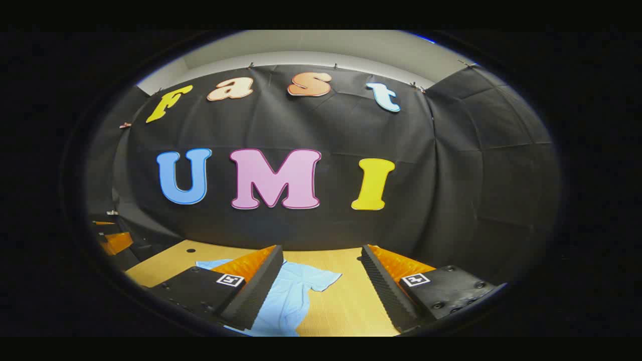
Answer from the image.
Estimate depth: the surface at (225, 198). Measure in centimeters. 72.6 centimeters
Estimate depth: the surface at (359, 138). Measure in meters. 0.761 meters
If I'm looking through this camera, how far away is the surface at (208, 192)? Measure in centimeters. 69.7 centimeters
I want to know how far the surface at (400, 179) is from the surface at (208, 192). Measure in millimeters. 1023 millimeters
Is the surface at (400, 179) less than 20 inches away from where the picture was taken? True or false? False
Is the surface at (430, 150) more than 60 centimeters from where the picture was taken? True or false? True
